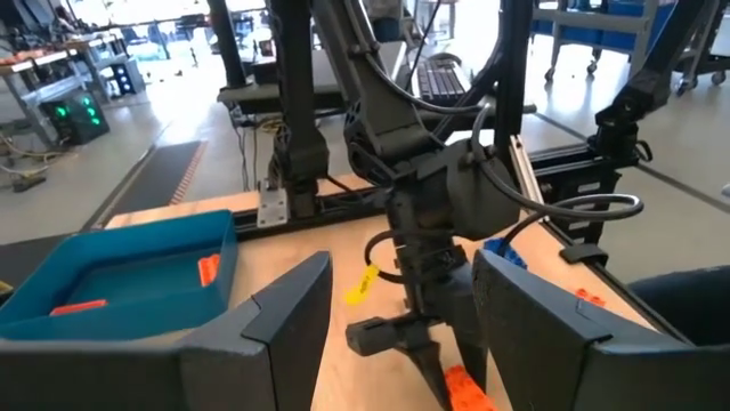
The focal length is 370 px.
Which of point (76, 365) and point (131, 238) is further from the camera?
point (131, 238)

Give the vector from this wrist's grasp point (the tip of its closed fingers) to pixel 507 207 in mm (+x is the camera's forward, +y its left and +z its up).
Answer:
(166, -94, 21)

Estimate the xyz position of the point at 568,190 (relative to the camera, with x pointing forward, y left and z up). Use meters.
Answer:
(0.693, -0.378, 0.036)

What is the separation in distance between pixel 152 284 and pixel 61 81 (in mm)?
4770

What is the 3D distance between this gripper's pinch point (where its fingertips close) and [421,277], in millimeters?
221

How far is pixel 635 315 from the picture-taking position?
0.413 metres

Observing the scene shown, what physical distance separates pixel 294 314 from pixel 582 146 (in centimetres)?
83.1

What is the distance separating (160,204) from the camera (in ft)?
8.493

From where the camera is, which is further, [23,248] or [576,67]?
[576,67]

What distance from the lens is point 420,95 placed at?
904 mm

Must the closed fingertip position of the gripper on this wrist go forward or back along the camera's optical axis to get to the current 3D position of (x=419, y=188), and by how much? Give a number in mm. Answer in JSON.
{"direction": "forward", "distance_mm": 197}

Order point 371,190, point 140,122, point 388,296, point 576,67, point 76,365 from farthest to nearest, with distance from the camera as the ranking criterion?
point 140,122 → point 576,67 → point 371,190 → point 388,296 → point 76,365

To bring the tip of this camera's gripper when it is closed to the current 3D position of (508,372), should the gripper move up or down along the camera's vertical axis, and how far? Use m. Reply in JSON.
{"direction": "down", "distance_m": 0.019}

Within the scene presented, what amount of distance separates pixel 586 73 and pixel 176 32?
4.974m

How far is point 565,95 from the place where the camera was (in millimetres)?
3660

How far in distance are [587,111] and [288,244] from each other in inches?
137.18

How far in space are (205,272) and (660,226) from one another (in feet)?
7.002

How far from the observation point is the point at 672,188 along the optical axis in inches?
82.73

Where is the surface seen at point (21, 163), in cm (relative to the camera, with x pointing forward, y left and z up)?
(349.4, 331.6, 43.4)

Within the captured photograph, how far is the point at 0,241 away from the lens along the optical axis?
7.778 ft

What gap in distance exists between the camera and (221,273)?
1.544ft

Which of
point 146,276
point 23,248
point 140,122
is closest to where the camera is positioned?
point 146,276

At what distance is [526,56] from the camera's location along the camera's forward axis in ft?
1.833

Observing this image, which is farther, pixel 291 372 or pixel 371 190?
pixel 371 190

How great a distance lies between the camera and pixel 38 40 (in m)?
4.009

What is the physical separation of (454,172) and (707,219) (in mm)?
2264

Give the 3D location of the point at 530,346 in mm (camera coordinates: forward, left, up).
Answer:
(74, -33, -28)
